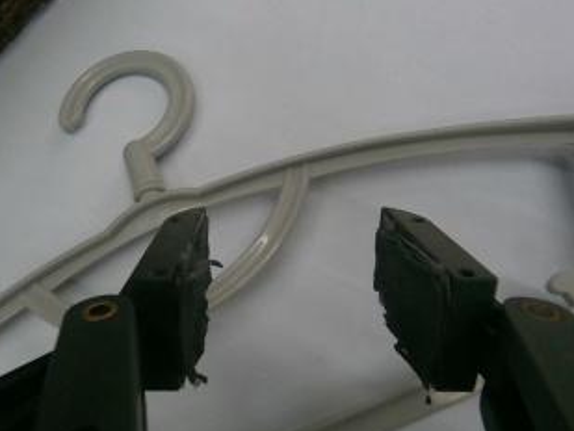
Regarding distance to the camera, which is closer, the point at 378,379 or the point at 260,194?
the point at 378,379

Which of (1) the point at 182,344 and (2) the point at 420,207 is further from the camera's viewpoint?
(2) the point at 420,207

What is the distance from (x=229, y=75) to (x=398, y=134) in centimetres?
8.1

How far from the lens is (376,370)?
5.56 inches

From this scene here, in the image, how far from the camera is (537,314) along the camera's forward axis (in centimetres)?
6.9

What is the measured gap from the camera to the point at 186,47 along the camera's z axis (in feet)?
0.622

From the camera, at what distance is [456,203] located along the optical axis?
15.7cm

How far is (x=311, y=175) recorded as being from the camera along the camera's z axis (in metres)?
0.155

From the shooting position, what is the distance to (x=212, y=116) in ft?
0.581

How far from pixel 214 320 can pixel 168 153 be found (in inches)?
2.95

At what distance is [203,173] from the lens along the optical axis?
6.66 inches

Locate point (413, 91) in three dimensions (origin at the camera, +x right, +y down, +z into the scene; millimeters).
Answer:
(52, -52, 173)

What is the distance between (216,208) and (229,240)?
0.015m

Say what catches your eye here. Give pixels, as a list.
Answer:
- hanger [350,162]

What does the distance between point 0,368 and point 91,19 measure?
169 millimetres

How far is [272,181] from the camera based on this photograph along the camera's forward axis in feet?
0.511

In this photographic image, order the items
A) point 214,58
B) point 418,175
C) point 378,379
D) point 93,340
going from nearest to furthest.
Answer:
point 93,340, point 378,379, point 418,175, point 214,58

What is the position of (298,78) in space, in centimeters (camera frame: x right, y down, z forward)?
(0.5, -6.0, 17.9)
